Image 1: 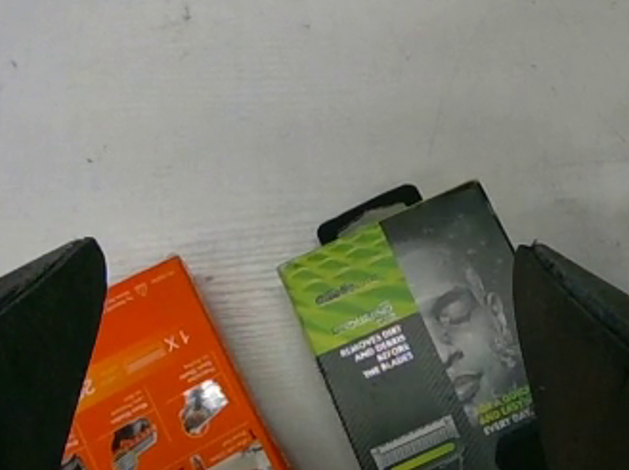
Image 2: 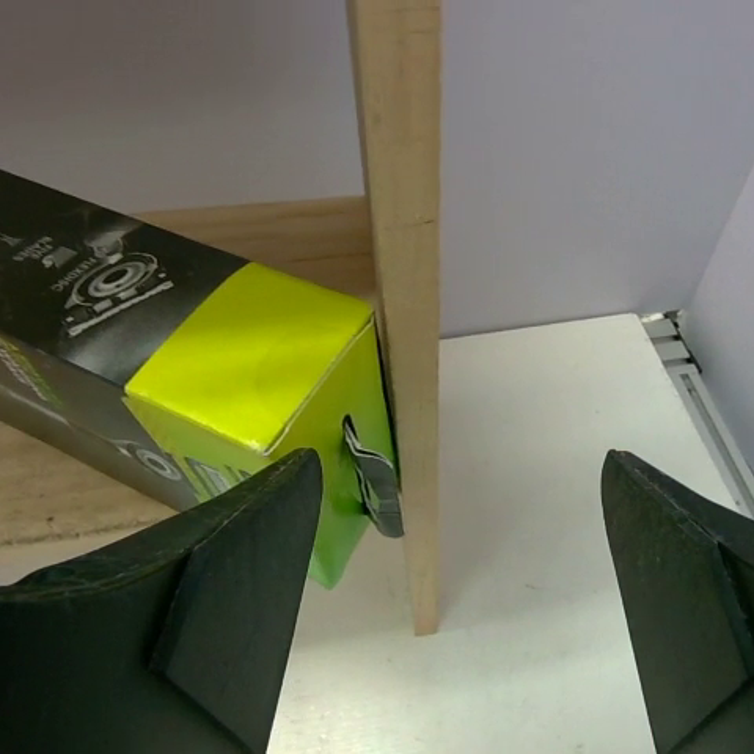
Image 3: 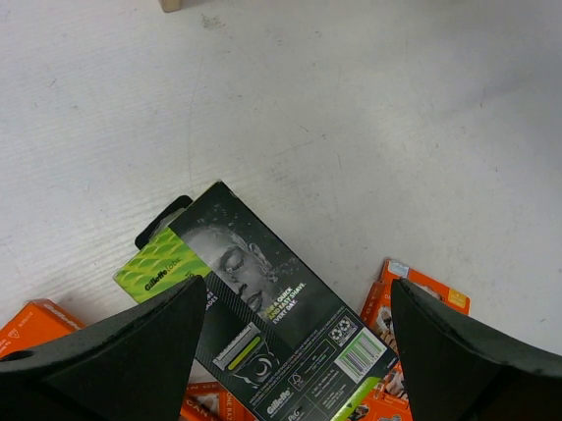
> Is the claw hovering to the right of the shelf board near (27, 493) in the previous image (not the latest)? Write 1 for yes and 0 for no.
1
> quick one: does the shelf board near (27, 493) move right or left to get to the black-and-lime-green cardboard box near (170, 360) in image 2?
right
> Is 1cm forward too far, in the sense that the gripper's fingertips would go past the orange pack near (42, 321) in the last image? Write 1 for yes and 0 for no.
0
